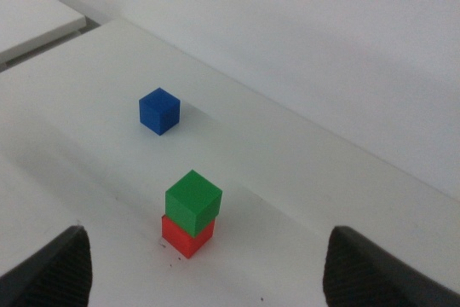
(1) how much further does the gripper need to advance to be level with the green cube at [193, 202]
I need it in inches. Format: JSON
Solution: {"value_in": 12.1}
